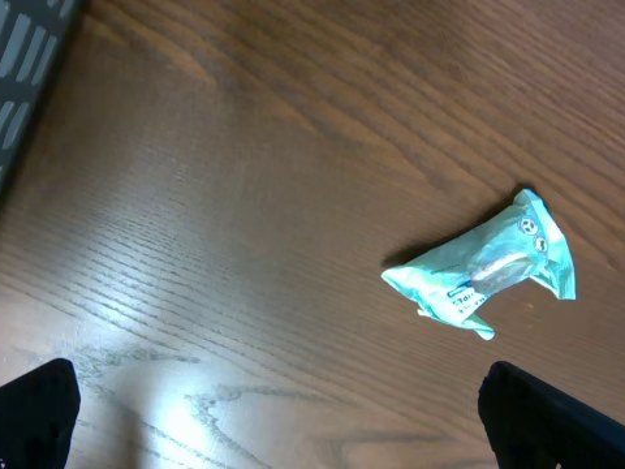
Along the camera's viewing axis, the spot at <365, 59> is 286 mm out.
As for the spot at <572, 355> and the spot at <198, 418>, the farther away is the spot at <572, 355>.
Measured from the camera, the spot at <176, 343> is 298 mm away.
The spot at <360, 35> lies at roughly 283 mm from the camera.
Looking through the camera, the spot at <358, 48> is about 284 mm away.
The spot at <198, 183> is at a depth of 279 mm.
